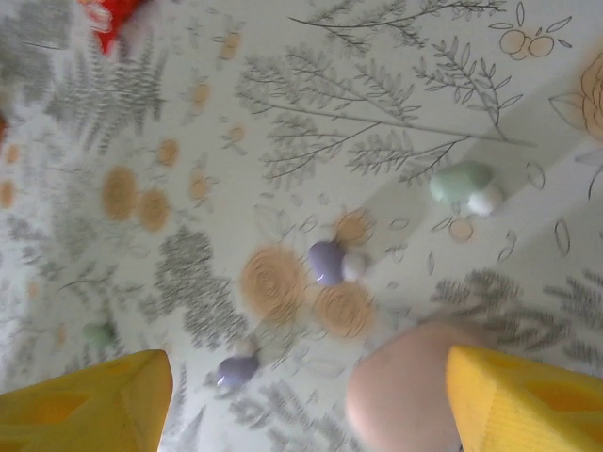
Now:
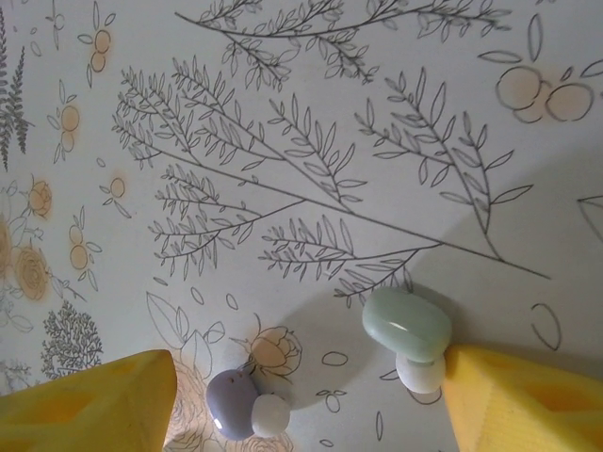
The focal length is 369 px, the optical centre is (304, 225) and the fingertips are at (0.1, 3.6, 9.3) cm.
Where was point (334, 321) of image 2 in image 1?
[399, 198]
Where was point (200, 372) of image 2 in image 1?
[295, 255]
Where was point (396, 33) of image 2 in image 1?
[439, 18]
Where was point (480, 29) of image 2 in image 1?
[488, 12]
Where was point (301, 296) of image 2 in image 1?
[375, 185]
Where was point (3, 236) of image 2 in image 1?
[131, 186]
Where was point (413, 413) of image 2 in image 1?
[454, 250]
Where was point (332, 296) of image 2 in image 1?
[397, 181]
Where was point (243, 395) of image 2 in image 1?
[335, 251]
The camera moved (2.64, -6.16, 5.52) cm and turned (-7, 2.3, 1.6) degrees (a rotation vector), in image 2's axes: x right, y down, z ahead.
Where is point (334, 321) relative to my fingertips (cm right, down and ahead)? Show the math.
Same point in image 1: (399, 198)
Lens distortion: small
Corrected for the turn = (399, 198) rotated by (7, -2.3, -1.6) degrees = (383, 150)
Disparity in y = 150 - 321 = -171 px
Pixels from centre = 150 - 225 = -75 px
Depth = (focal length * move down - pixels from centre * move ahead) / disparity = (369 * (-6.16) - (-75) * 5.52) / (-171) = (-2273.04 - (-414)) / (-171) = -1859.04 / (-171) = 10.9 cm
Right of the camera = (x - centre x) * depth / focal length = (334 - 304) * 10.9 / 369 = 0.9 cm
Down from the camera = (y - centre y) * depth / focal length = (321 - 225) * 10.9 / 369 = 2.8 cm
Offset = (right, down, depth) - fingertips = (0.9, 2.8, 10.9) - (0.1, 3.6, 9.3) = (0.8, -0.8, 1.6) cm
Between the fingers? no
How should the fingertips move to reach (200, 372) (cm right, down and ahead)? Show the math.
Same point in image 1: (295, 255)
Lens distortion: small
Corrected for the turn = (295, 255) rotated by (7, -2.3, -1.6) degrees = (280, 210)
Disparity in y = 210 - 372 = -162 px
Pixels from centre = 210 - 225 = -15 px
Depth = (focal length * move down - pixels from centre * move ahead) / disparity = (369 * (-6.16) - (-15) * 5.52) / (-162) = (-2273.04 - (-82.8)) / (-162) = -2190.24 / (-162) = 13.5 cm
Right of the camera = (x - centre x) * depth / focal length = (200 - 304) * 13.5 / 369 = -3.8 cm
Down from the camera = (y - centre y) * depth / focal length = (372 - 225) * 13.5 / 369 = 5.4 cm
Offset = (right, down, depth) - fingertips = (-3.8, 5.4, 13.5) - (0.1, 3.6, 9.3) = (-3.9, 1.8, 4.2) cm
Between the fingers? no
